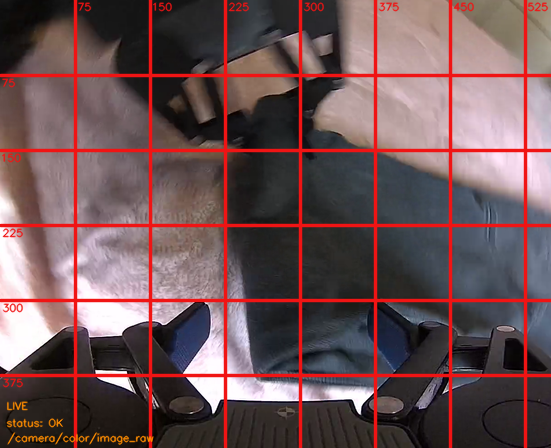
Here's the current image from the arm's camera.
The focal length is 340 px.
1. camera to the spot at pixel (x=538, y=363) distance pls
approximately 0.058 m
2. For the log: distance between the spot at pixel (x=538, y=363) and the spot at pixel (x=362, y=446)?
approximately 0.050 m
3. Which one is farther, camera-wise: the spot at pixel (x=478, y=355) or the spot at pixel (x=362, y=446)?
the spot at pixel (x=478, y=355)
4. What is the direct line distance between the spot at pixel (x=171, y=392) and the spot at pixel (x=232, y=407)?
approximately 0.014 m
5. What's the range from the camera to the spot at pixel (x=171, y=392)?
approximately 0.061 m
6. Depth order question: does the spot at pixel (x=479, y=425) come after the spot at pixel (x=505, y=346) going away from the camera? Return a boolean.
false
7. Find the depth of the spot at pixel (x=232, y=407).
approximately 0.057 m
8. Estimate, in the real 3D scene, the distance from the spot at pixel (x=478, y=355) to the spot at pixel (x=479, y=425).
approximately 0.030 m
